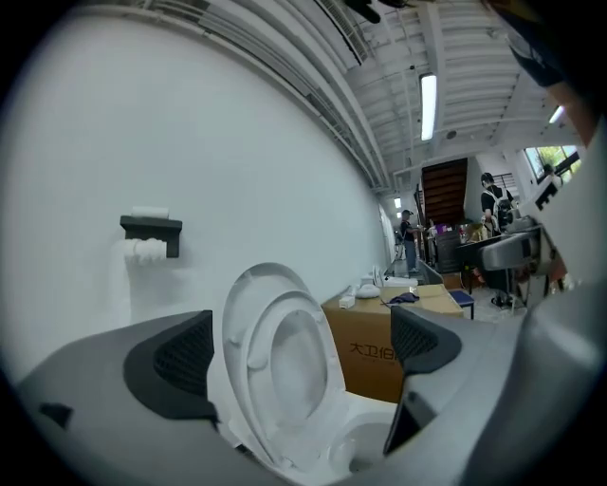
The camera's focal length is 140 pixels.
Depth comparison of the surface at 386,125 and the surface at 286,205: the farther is the surface at 386,125.
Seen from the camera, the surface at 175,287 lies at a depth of 13.4 inches.
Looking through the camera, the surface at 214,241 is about 18.4 inches away.
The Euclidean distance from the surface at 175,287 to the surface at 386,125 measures 118.0 inches.
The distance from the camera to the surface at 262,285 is 15.1 inches.
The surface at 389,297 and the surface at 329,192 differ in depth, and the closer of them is the surface at 389,297.
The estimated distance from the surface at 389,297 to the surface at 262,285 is 34.5 inches.
